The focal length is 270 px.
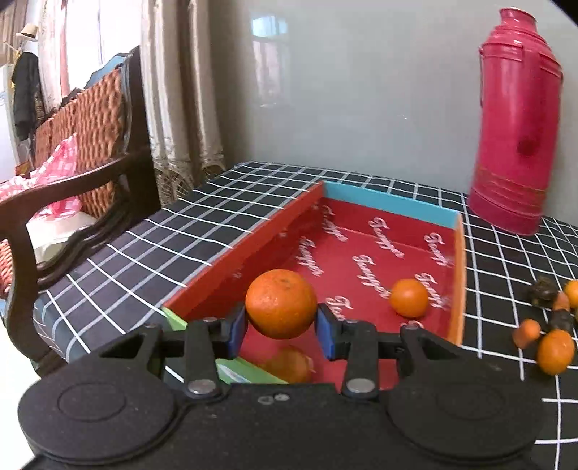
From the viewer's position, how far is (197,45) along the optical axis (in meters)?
0.449

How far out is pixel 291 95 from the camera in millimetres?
512

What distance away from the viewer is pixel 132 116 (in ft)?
1.909

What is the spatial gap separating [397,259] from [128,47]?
1.216 m

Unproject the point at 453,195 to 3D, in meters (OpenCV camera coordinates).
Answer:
(0.306, -0.091, 0.411)

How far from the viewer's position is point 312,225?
0.309 meters

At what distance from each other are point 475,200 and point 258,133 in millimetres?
485

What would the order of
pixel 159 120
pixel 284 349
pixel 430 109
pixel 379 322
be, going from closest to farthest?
pixel 284 349, pixel 379 322, pixel 430 109, pixel 159 120

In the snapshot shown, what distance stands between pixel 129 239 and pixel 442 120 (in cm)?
56.0

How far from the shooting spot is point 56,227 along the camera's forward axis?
597 mm

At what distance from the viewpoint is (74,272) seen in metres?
0.275

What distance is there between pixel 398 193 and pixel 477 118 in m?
0.225

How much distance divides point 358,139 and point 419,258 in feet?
1.055

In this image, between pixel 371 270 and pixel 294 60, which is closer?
pixel 371 270

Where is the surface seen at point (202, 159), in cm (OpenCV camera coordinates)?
(-19.3, -20.5, 59.3)

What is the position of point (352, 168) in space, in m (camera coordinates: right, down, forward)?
(0.142, -0.161, 0.531)

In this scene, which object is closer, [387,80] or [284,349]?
[284,349]

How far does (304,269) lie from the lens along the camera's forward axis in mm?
262

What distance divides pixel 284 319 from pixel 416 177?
46.4cm

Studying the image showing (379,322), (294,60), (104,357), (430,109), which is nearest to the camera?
(104,357)

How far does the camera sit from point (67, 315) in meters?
0.213

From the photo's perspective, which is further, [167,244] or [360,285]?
[167,244]

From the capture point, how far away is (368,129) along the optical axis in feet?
1.557
